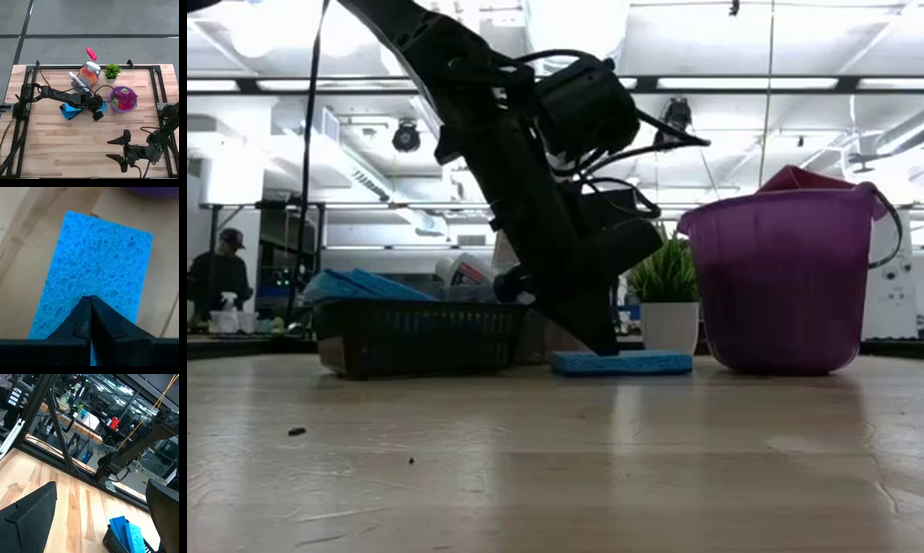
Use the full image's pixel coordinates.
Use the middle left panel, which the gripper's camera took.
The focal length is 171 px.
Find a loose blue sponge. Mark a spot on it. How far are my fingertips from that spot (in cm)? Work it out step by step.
Where the fingertips would meet: at (89, 302), depth ≈ 11.0 cm
Loose blue sponge: at (93, 277), depth ≈ 10.3 cm
Ahead = object depth − fingertip depth = 10.3 − 11.0 = -0.7 cm
Right of the fingertips ≈ 0.2 cm
Down from the fingertips ≈ -1.7 cm
Distance = √(ahead² + right² + down²) = √((-0.7)² + 0.2² + (-1.7)²) = 1.8 cm
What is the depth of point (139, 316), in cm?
11.8
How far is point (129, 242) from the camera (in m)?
0.108
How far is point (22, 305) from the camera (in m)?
0.118
